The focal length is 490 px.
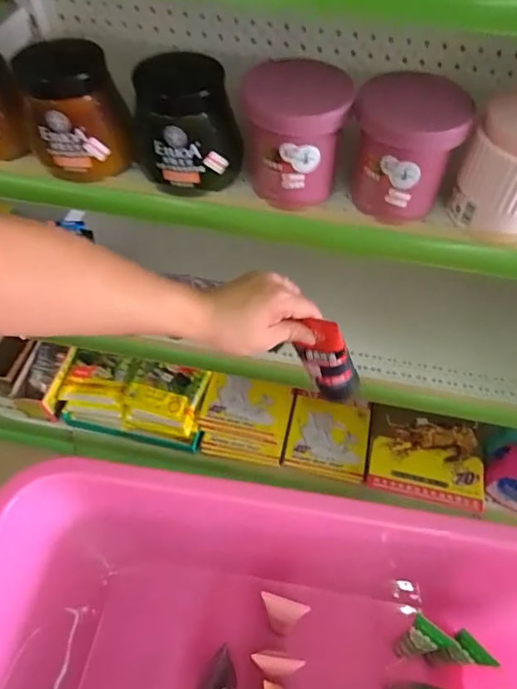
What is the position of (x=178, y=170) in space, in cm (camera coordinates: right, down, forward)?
(-8.5, -18.7, 53.8)

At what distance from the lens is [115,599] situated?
0.645m

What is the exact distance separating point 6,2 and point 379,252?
0.697 m

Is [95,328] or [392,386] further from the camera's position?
[392,386]

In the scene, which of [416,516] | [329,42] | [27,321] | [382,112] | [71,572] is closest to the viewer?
[27,321]

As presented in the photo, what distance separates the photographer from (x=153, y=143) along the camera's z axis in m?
0.519

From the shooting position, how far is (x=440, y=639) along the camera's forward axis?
1.609 feet

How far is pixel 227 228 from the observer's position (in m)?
0.573

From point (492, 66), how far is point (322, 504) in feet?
2.103

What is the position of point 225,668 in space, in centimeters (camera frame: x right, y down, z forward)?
(-3.4, 34.4, 51.9)

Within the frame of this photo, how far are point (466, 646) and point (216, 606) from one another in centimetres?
31.4

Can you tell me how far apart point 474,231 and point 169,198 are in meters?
0.330

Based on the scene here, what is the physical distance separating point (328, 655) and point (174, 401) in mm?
587

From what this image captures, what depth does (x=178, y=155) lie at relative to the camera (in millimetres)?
522

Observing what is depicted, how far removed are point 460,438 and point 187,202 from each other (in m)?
0.785

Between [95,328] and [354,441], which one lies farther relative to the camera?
[354,441]

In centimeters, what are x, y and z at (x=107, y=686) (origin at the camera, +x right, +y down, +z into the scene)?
(-18.5, 42.3, 61.2)

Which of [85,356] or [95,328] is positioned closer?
[95,328]

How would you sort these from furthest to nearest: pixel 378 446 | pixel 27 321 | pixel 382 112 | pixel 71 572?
1. pixel 378 446
2. pixel 71 572
3. pixel 382 112
4. pixel 27 321

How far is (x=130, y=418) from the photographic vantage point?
108.0cm

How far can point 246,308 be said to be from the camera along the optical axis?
429 mm

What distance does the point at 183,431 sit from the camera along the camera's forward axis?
3.449 feet

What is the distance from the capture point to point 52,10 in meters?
0.757
